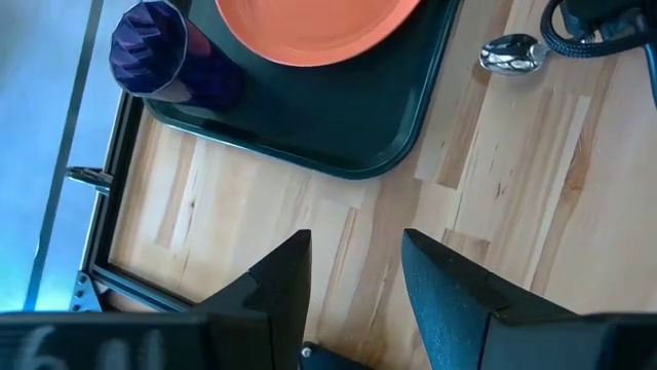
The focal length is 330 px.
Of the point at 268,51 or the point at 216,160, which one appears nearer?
the point at 268,51

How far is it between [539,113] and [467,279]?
307 millimetres

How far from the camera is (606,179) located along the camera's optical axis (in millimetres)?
297

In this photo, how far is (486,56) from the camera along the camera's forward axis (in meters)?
0.318

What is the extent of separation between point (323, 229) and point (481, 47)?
9.73 inches

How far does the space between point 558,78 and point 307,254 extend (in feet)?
1.093

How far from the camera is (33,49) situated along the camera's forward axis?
1.693 meters

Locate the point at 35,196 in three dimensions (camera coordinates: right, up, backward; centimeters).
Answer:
(-151.0, -4.5, -168.1)

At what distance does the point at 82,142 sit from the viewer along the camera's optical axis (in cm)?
159.5

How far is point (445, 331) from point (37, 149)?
2.226 m

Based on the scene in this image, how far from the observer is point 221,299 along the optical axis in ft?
0.205

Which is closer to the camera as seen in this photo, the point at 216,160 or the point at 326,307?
the point at 326,307

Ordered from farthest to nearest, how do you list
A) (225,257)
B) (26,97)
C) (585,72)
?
(26,97), (225,257), (585,72)

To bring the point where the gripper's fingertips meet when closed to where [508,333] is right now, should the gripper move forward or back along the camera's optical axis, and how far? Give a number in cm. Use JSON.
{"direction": "back", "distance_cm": 5.5}

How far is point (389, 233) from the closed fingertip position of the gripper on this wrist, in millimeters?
247

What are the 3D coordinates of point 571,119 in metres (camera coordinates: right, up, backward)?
(0.223, 0.063, -0.305)

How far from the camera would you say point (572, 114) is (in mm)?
305

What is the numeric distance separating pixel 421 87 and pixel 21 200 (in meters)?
2.195

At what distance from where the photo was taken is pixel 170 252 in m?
0.425

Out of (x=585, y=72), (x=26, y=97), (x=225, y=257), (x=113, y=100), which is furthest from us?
(x=26, y=97)

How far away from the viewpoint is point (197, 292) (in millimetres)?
414

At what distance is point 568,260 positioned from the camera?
0.997 feet

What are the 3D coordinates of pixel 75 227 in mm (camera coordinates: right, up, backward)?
(-1243, -193, -1601)

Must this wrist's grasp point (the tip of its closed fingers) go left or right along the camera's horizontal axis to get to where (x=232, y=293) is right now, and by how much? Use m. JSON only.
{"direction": "left", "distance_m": 0.029}

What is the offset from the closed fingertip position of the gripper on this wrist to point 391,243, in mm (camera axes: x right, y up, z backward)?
(54, -39, -239)

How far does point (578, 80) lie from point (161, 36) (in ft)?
1.261

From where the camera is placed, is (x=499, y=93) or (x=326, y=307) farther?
(x=326, y=307)
